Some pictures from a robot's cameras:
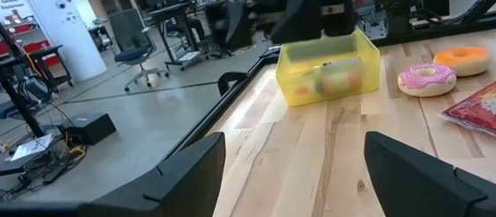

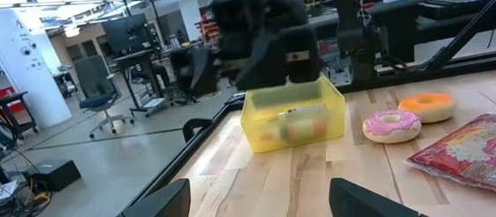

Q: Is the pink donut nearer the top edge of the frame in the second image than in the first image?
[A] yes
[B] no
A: [B]
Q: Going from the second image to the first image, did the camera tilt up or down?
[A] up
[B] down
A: [B]
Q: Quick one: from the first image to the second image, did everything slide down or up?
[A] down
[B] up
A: [A]
